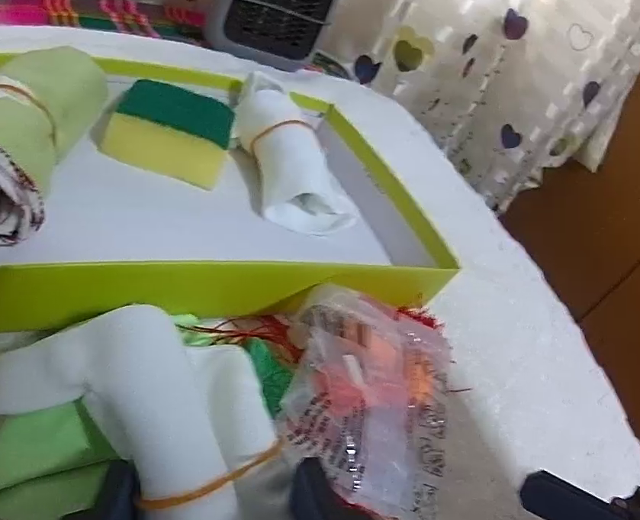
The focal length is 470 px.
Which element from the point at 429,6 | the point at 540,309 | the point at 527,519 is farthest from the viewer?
the point at 429,6

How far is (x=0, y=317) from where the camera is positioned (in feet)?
0.380

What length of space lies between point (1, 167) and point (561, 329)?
40.3 cm

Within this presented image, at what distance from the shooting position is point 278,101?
0.254 m

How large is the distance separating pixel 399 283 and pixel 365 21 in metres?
0.509

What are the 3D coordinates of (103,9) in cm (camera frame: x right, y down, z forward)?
(-20.7, -28.0, 41.3)

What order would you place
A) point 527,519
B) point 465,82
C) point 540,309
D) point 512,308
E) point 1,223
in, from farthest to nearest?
point 465,82, point 540,309, point 512,308, point 527,519, point 1,223

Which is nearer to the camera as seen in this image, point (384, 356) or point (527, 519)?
point (384, 356)

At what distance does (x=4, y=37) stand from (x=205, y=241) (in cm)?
25.1

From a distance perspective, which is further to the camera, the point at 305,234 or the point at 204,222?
the point at 305,234

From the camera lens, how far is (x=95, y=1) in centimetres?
42.0

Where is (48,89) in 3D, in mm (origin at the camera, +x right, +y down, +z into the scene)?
(-104, -75, 160)

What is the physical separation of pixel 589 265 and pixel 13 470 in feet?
3.598

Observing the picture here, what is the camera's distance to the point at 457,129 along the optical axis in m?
0.956

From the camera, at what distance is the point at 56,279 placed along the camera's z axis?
117 millimetres

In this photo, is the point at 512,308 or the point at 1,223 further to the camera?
the point at 512,308

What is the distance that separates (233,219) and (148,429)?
13.5cm

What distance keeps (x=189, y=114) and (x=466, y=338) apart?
0.632 ft

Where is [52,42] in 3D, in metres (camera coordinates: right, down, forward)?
(-0.187, -0.177, 0.288)

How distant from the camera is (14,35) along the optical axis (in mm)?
275

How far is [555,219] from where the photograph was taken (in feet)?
3.241

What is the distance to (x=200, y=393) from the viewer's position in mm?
112

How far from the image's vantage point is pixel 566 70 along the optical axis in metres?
0.764
